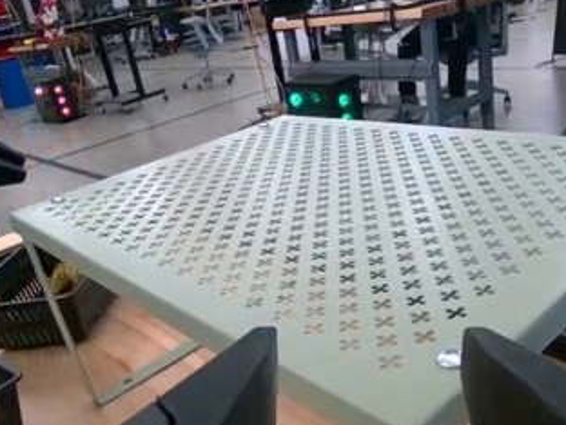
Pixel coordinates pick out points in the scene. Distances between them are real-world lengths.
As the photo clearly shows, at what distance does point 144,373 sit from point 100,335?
9.3 cm

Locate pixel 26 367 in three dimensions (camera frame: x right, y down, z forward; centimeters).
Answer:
(-21.3, 13.0, 49.6)

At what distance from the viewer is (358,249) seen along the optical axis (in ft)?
0.78

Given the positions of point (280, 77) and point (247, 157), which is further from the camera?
point (280, 77)

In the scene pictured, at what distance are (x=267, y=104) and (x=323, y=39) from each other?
1.12m

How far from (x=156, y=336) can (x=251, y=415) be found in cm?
44.2

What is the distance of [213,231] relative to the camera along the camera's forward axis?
0.29 meters

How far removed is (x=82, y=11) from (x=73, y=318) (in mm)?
5088

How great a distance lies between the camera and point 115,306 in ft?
1.86

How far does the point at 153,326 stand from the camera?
1.711 feet

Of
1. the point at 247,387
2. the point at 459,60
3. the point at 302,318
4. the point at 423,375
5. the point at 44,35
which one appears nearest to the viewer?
the point at 247,387

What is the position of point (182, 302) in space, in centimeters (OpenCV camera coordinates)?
(-3.7, 3.4, 22.3)

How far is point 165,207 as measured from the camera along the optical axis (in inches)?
13.10

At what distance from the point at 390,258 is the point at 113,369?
12.55 inches

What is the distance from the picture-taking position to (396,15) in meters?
3.18

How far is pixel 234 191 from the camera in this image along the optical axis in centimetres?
33.9

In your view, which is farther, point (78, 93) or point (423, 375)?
point (78, 93)

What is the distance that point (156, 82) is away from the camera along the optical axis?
552.3cm

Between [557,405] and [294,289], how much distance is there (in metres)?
0.15

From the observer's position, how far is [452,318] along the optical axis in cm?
17.8

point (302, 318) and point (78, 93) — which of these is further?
point (78, 93)

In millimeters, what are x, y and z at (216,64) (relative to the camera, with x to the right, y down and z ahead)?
(-597, -1353, 5583)

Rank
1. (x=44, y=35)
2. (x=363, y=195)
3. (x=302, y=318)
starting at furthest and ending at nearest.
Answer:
(x=44, y=35) > (x=363, y=195) > (x=302, y=318)
